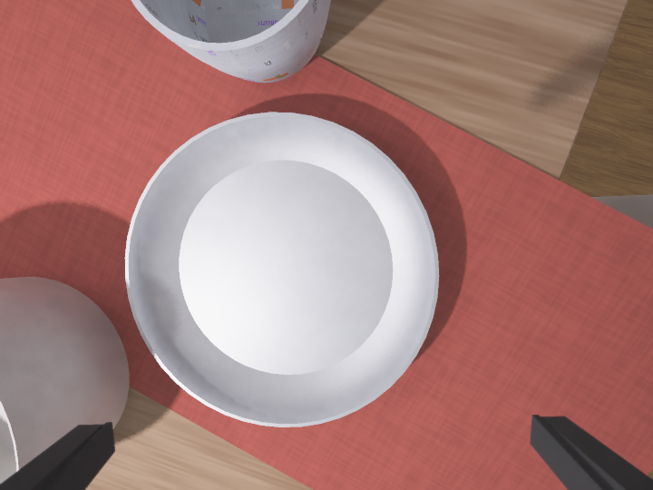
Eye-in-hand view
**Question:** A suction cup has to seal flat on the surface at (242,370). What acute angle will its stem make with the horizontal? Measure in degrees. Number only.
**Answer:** 61

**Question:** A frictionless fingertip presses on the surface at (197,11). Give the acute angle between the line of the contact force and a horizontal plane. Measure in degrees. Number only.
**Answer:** 13

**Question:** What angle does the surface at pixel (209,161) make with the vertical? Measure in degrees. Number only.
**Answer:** 53

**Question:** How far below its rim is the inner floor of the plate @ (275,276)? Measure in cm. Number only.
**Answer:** 2.3

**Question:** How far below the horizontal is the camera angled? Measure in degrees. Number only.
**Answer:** 82

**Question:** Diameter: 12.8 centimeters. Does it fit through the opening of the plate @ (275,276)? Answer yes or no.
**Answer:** yes

